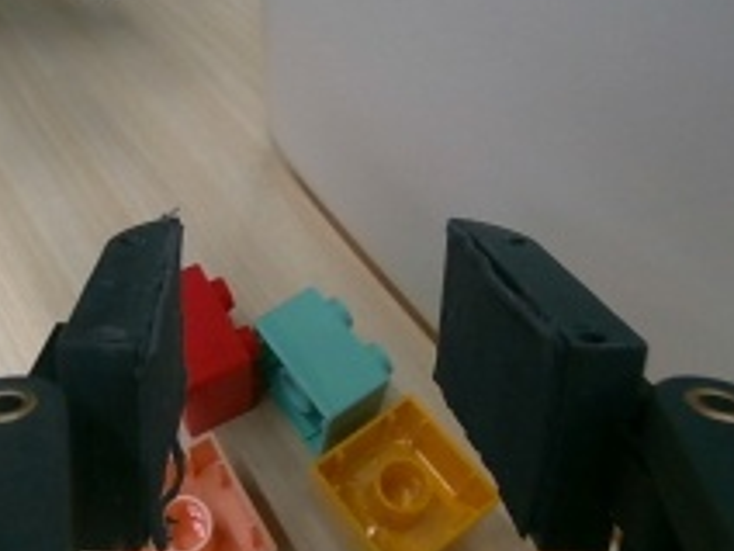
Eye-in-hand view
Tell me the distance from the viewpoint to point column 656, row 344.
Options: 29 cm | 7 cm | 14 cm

14 cm

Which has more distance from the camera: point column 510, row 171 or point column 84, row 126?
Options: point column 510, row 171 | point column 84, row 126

point column 84, row 126

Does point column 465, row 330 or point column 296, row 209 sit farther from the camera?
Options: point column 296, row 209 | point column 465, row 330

point column 296, row 209

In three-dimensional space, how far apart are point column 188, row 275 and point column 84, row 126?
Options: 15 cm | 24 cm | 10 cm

10 cm

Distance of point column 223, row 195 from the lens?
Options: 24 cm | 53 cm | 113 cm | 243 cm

24 cm

